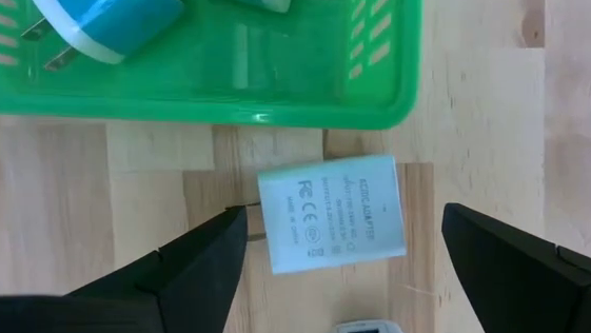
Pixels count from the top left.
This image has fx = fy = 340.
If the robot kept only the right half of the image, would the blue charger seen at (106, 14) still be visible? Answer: no
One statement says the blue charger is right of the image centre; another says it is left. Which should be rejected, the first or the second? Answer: the first
